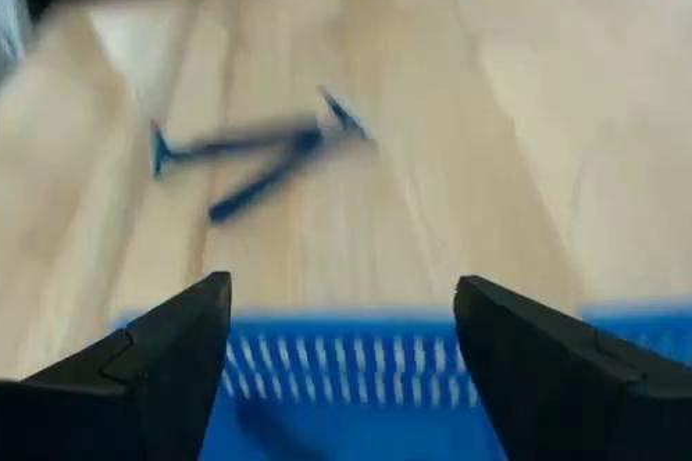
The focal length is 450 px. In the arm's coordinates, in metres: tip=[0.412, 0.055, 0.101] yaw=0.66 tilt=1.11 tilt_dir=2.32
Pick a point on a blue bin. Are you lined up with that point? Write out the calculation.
Blue bin: at (353, 382)
Going straight down, the gripper lands at: (368, 424)
Offset right in the image ≈ -0.003 m
Offset up in the image ≈ 0.010 m
Image right, in the arm's axes = (cos(yaw), sin(yaw)) = (cos(0.66), sin(0.66)) = (0.790, 0.613)
Image up, in the arm's axes = (-sin(yaw), cos(yaw)) = (-0.613, 0.790)
Move = offset right × image right + offset up × image up = -0.003 × (0.790, 0.613) + 0.010 × (-0.613, 0.790) = (-0.009, 0.006) m
New position = tip + move = (0.412, 0.055) + (-0.009, 0.006) = (0.403, 0.061) m
Distance to move = √((-0.009)² + 0.006²) = 0.011 m
Lined up (within 0.02 m)? 0.011 < 0.02, so yes
